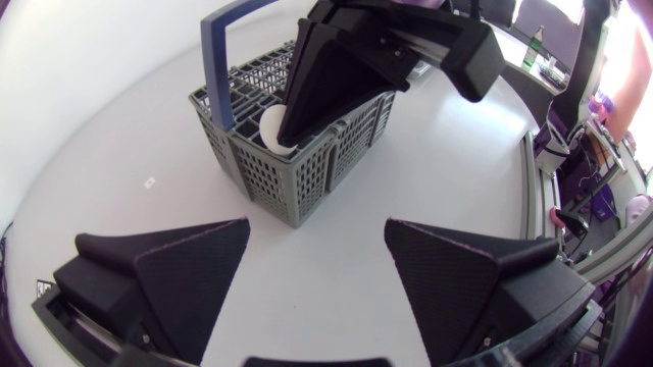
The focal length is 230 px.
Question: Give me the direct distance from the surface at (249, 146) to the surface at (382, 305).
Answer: 19.8 centimetres

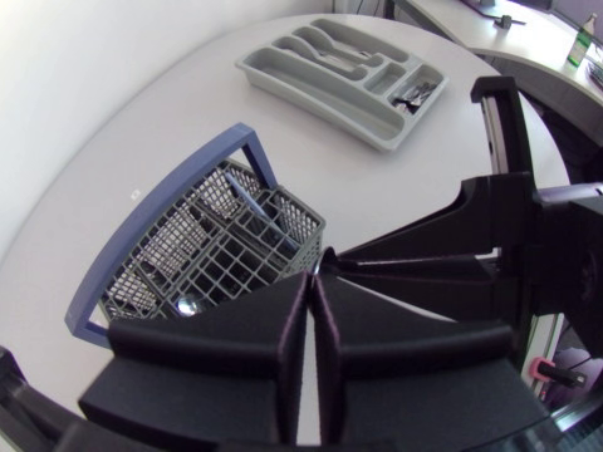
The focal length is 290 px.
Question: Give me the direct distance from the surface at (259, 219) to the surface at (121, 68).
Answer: 57.8 centimetres

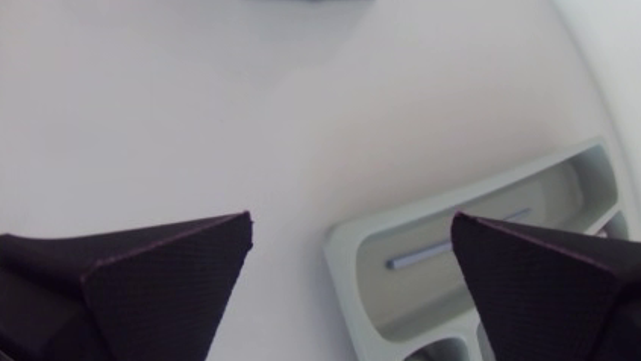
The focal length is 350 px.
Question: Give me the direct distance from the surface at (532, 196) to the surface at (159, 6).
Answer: 38.5 centimetres

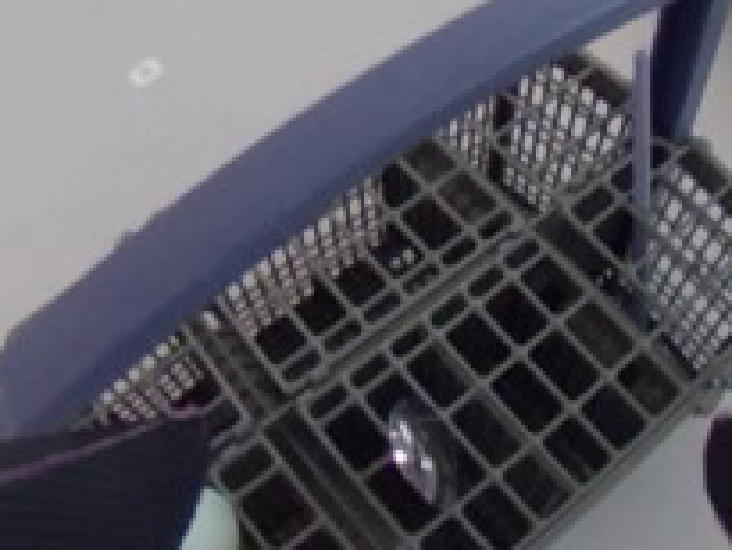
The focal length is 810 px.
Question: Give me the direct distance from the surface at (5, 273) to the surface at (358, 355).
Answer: 24.5 centimetres

